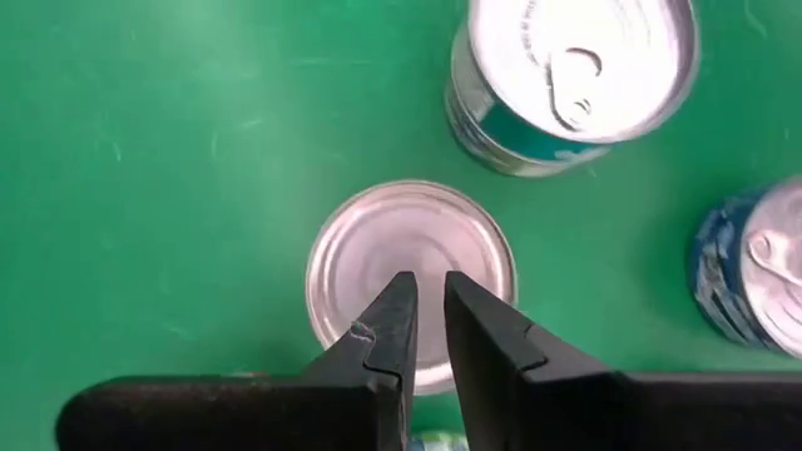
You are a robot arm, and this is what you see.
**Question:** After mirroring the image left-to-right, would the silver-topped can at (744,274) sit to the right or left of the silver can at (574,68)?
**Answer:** left

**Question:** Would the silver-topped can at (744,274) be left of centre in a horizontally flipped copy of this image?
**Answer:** yes

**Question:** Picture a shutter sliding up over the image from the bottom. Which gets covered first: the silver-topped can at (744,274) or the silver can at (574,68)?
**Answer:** the silver-topped can

